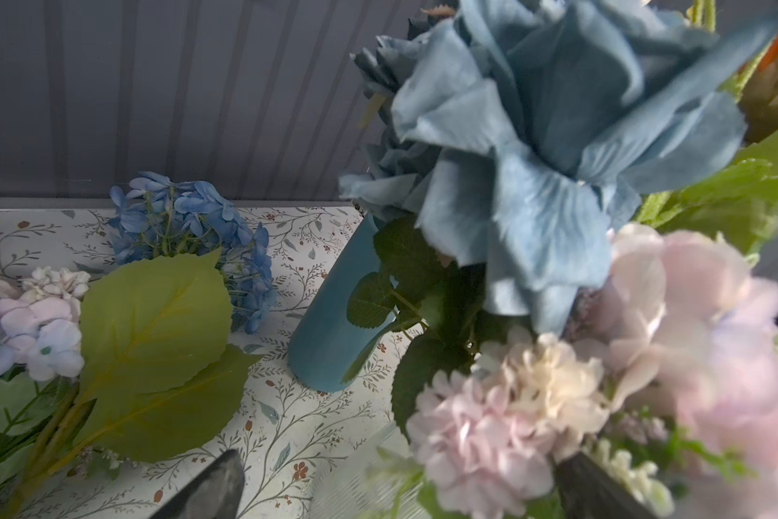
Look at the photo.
the blue vase left/right from fingers	Left by 7.4 centimetres.
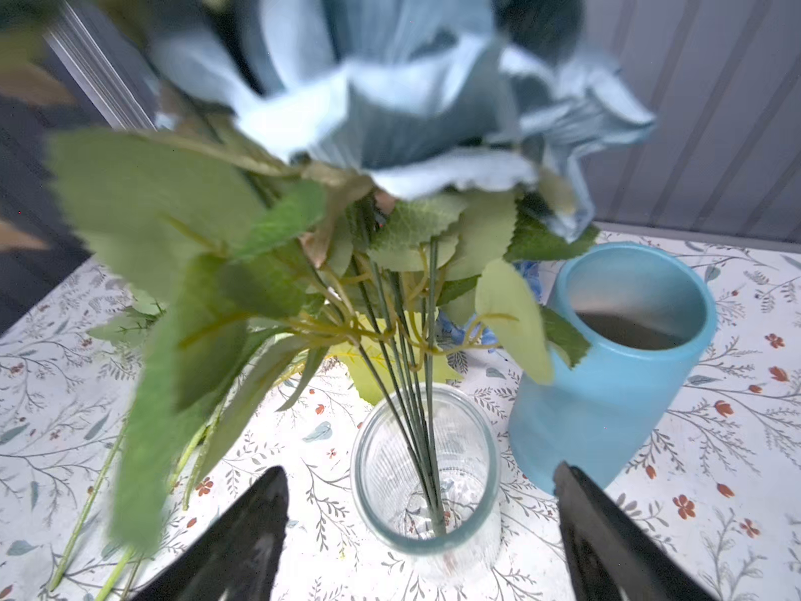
the matte blue vase left/right from fingers	Right by 13.0 centimetres.
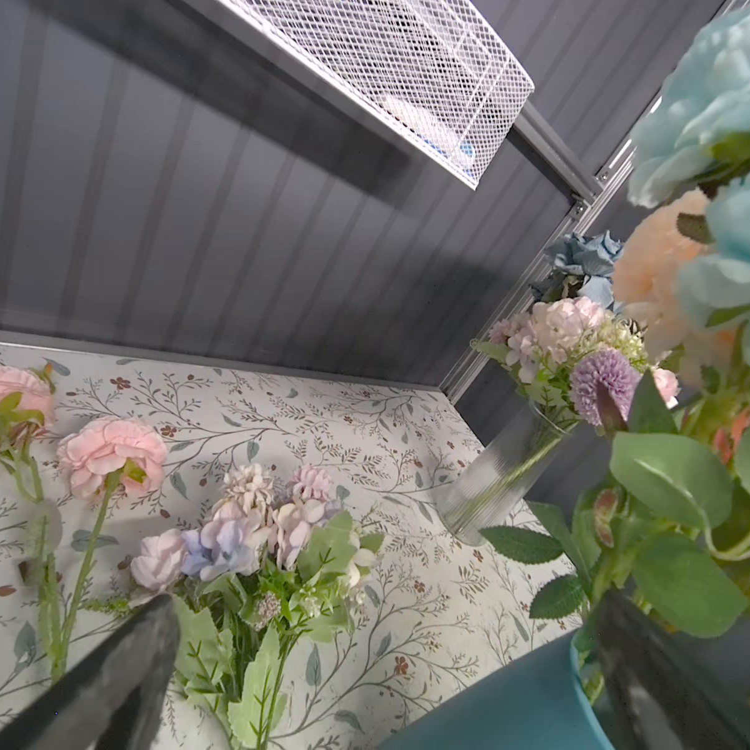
the blue vase left/right from fingers	Right by 7.2 centimetres.
